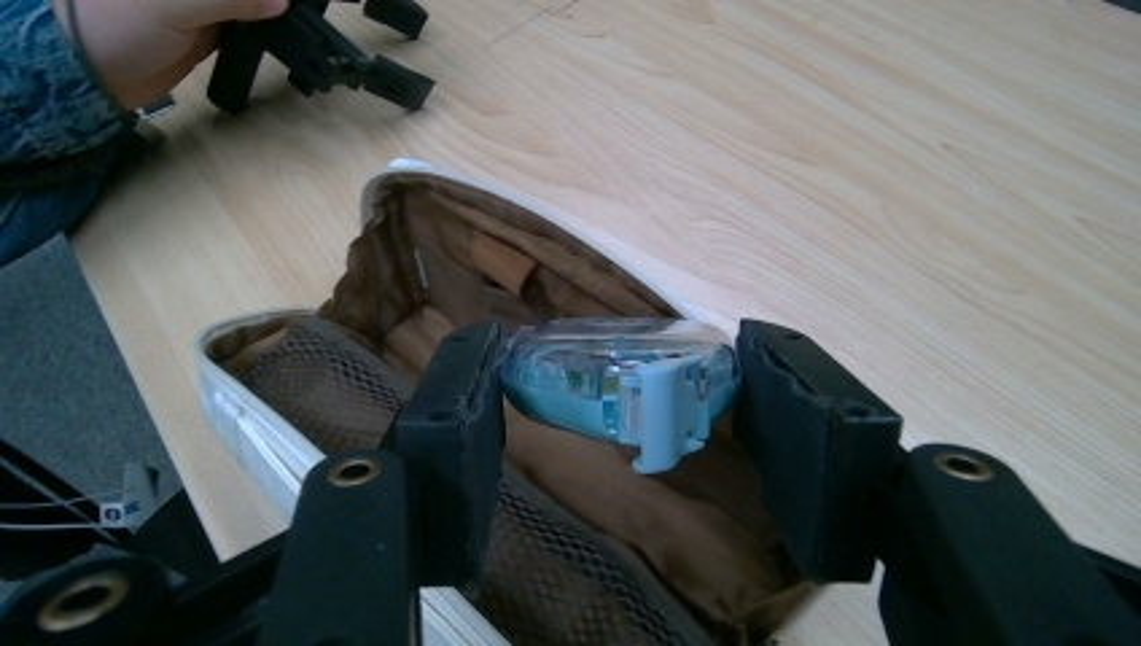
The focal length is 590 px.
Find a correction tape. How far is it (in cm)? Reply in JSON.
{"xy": [622, 380], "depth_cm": 8.1}
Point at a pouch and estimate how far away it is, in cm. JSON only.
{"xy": [703, 571], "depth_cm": 21.1}
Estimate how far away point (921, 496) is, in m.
0.06
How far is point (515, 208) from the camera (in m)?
0.19
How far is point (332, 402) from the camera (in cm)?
20.7
